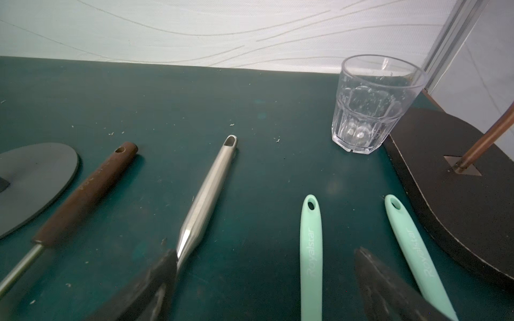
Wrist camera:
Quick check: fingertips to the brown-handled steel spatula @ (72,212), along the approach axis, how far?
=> about 6.7 cm
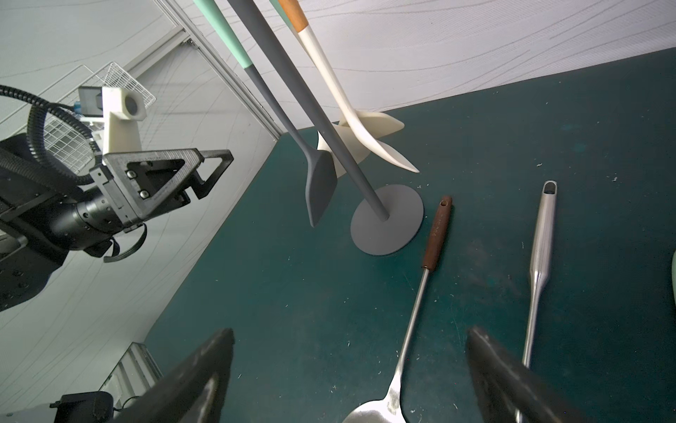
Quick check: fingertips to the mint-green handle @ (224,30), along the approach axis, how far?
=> about 19.4 cm
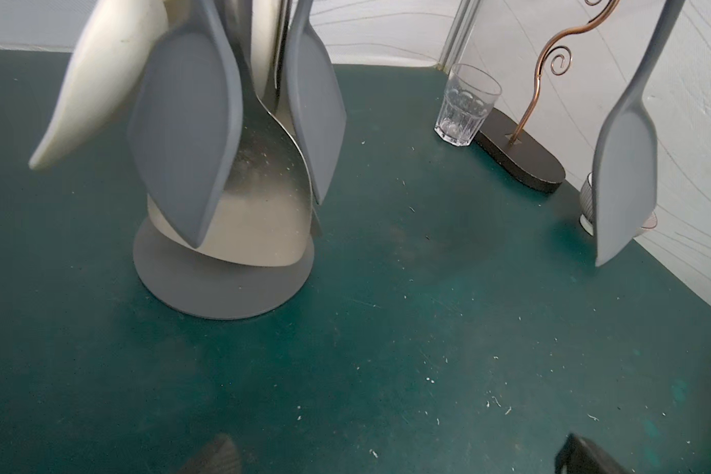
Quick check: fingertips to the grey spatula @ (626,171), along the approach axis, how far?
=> about 16.2 cm
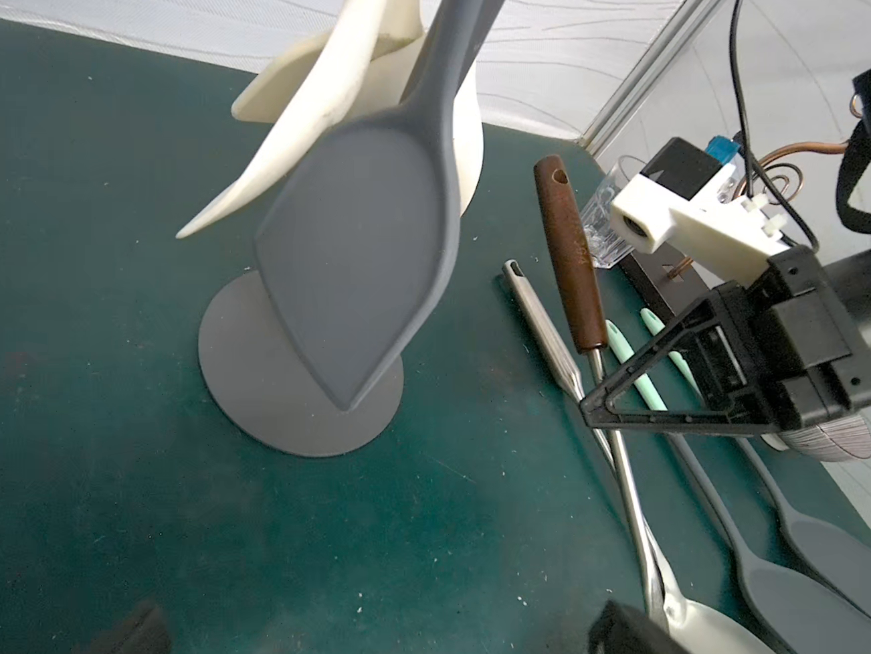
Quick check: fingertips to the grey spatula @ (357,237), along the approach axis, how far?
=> about 10.3 cm
